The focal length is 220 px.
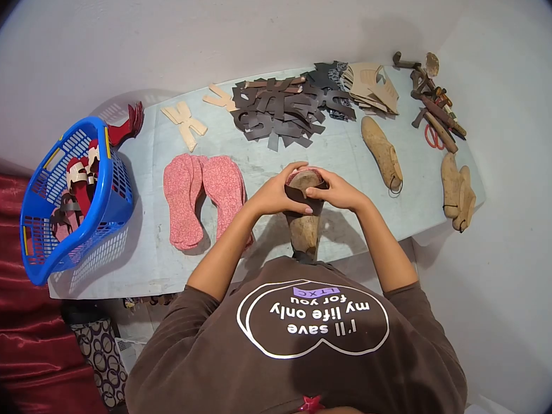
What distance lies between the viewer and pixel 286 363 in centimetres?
15.3

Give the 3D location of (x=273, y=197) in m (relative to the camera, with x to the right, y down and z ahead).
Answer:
(-0.005, -0.017, 0.402)

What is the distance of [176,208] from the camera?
21.14 inches

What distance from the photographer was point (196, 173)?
56.4 centimetres

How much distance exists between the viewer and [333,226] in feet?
1.916

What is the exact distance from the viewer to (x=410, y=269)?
1.077ft

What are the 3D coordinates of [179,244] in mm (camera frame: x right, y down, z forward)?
(-252, 98, 522)

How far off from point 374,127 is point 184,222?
632mm

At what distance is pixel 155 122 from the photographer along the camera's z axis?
0.666 metres

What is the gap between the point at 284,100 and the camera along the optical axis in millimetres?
633

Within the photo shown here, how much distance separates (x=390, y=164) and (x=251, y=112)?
0.457m

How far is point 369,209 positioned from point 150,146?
2.299ft

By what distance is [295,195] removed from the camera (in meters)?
0.423

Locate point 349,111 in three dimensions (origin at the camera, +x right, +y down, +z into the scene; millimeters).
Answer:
(238, -313, 637)

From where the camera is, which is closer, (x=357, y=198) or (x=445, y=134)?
(x=357, y=198)

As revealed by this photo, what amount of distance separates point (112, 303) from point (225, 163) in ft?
4.615

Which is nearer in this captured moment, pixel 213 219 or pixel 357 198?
pixel 357 198

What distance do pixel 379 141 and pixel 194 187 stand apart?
0.545 m

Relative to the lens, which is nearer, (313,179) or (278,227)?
(313,179)

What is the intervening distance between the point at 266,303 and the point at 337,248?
0.398 m

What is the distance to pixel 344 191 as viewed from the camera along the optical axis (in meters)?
0.384
